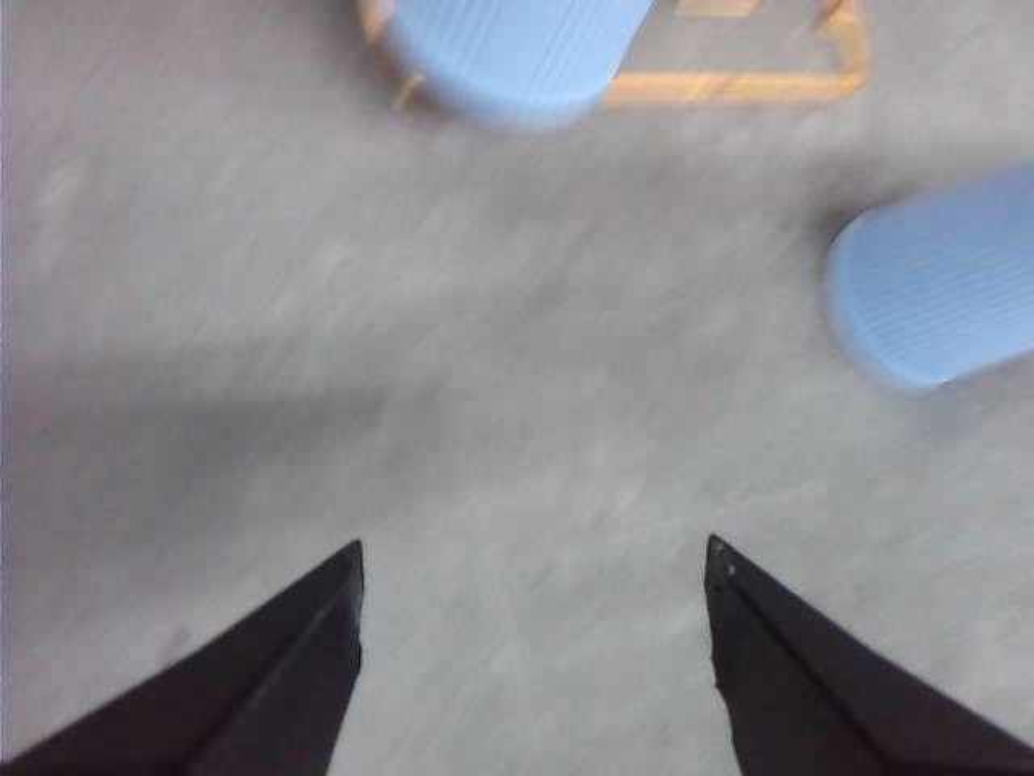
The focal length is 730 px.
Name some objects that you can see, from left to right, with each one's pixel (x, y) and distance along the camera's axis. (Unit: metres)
1. blue cup: [501, 63], 0.214 m
2. blue cup: [926, 291], 0.287 m

